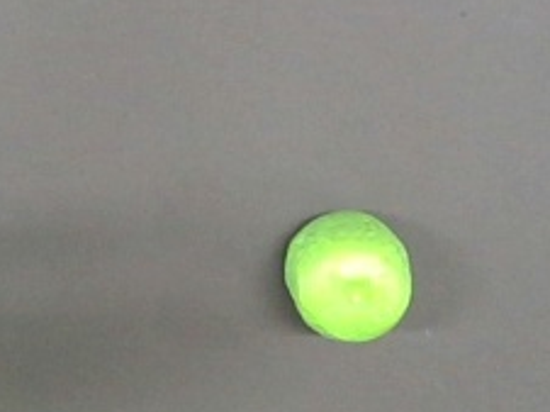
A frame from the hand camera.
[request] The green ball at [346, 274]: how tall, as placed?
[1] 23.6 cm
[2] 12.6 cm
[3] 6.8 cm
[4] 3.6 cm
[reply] [3]
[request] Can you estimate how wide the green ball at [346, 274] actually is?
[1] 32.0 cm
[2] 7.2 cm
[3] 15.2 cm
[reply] [2]
